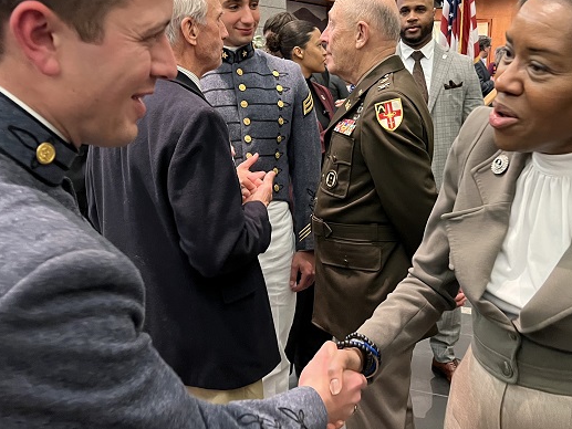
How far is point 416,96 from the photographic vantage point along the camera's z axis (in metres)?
2.17

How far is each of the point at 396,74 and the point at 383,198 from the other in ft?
1.51

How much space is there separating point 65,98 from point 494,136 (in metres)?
0.89

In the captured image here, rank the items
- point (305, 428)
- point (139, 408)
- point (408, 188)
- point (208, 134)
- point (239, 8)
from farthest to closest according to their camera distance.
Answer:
point (239, 8), point (408, 188), point (208, 134), point (305, 428), point (139, 408)

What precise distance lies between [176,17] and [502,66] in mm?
1079

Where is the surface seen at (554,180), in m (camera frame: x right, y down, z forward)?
(0.55, -0.07, 1.26)

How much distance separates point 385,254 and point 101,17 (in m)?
1.57

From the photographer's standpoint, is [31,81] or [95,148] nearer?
[31,81]

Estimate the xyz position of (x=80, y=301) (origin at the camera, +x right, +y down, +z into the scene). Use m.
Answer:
(-0.21, 0.09, 0.66)

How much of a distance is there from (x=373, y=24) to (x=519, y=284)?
53.0 inches

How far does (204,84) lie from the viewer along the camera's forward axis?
2782 mm

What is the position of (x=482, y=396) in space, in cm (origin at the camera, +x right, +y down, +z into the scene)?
(41, 38, 129)

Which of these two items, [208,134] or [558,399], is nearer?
[558,399]

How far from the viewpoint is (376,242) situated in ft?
7.22

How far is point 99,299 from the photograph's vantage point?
680 millimetres

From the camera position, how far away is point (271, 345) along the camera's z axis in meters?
2.01

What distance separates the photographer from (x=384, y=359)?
1.43 metres

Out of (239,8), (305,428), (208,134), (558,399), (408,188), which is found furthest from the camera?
(239,8)

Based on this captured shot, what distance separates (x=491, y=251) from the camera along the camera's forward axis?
129 cm

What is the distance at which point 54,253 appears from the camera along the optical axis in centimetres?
65

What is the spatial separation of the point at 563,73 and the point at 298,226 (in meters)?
1.74

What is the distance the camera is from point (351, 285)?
2.25 metres

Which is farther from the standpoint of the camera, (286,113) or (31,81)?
(286,113)
